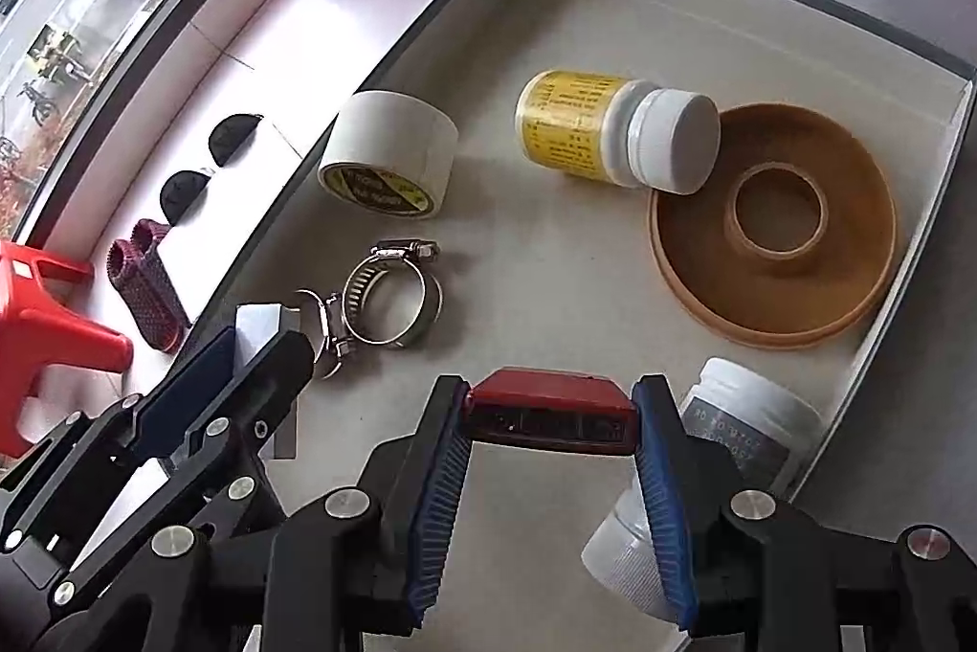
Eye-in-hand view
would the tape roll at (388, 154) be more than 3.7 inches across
nope

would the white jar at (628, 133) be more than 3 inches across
nope

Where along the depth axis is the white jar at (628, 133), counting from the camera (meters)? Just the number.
0.170

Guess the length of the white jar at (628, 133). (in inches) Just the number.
2.6

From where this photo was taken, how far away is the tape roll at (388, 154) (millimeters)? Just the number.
189

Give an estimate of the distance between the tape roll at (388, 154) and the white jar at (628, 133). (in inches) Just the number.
3.1

